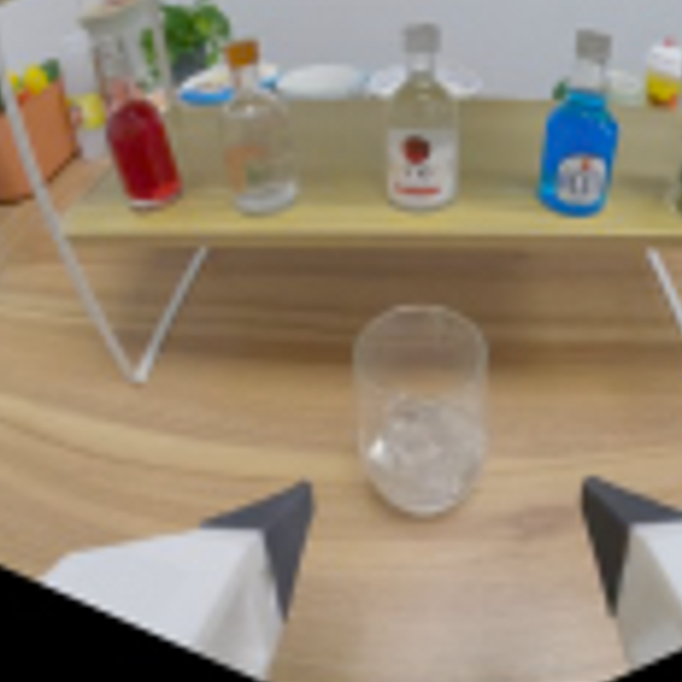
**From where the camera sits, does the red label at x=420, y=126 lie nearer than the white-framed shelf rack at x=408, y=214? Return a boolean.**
True

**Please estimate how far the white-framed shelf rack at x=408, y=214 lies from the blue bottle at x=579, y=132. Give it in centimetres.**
10.1 cm.

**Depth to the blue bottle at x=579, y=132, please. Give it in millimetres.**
219 mm.

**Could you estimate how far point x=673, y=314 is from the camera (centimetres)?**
39.4 cm.

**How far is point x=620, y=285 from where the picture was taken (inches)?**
16.9 in.

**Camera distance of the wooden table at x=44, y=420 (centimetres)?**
40.0 cm.

